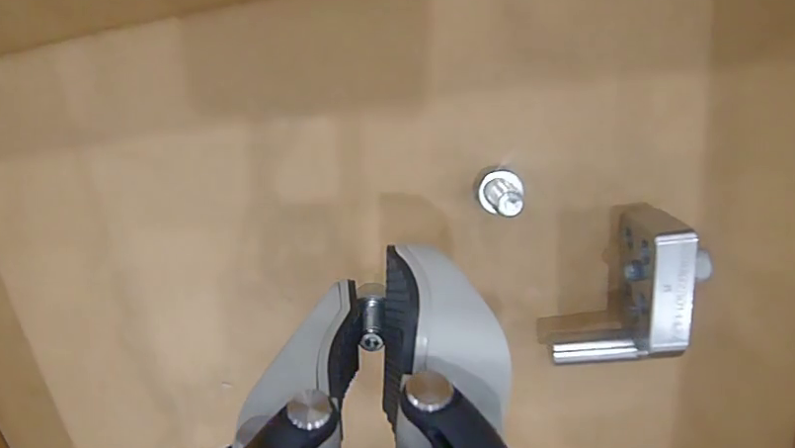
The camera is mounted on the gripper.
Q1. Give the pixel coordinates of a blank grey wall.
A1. I don't see any blank grey wall in this image.

Q2. Point to a small screw, then give the depth in mm.
A2. x=371, y=324, 122 mm

Q3. Give the pixel coordinates of an L-shaped bracket.
A3. x=648, y=299

Q4. Can you see a flanged bolt?
A4. Yes.

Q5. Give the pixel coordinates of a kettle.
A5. I can't tell, because I don't see any kettle.

